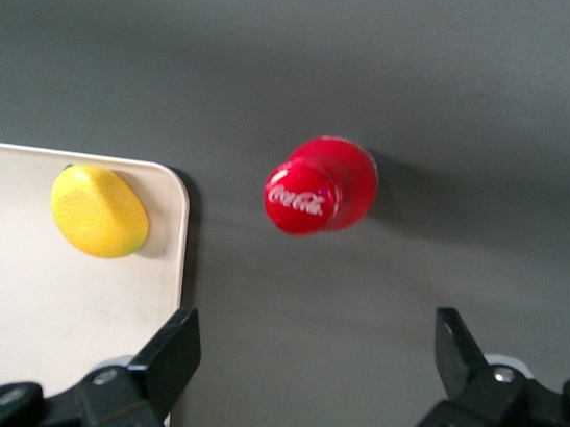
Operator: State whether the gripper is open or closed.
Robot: It is open.
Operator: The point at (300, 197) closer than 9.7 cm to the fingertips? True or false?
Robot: true
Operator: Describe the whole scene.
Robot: A yellow lemon, real or artificial, rests on a pale tray at the left of a plain grey surface. To the right of the tray stands a red object with white Coca-Cola lettering on its top. Two black gripper fingers reach in from the bottom corners.
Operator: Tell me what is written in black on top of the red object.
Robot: The lettering on the red object is white, not black, and it reads Coca-Cola.
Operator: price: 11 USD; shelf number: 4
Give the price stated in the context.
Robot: The price is 11 USD.
